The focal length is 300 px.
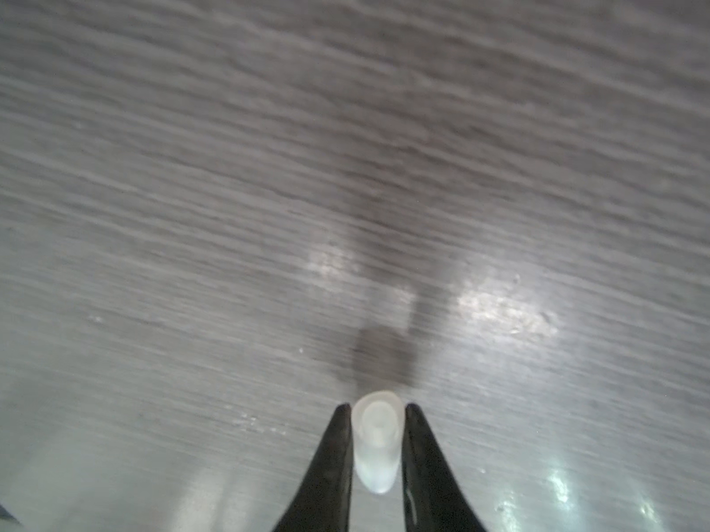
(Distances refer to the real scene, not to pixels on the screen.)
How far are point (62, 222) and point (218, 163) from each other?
0.053 metres

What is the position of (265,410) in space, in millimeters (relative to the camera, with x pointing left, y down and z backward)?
(35, 54, -122)

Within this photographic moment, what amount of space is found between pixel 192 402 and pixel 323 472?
0.274 feet

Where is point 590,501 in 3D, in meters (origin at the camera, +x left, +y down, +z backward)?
(-0.099, 0.092, -0.121)

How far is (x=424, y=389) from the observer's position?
0.330 feet

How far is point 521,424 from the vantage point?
4.00 inches

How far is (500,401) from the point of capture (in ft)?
0.320

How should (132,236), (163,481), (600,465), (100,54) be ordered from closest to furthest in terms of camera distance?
(100,54) → (132,236) → (600,465) → (163,481)

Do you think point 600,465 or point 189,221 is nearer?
point 189,221

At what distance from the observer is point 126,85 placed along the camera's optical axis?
64mm

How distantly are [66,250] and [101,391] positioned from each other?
0.071 metres

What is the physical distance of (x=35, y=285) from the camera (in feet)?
0.337

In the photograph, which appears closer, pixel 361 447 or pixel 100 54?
pixel 100 54

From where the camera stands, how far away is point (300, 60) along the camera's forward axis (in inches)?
2.19

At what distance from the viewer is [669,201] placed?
0.057m

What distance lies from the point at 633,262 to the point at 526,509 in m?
0.125

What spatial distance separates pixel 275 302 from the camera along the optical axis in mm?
90

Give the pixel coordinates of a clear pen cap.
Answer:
[377,442]
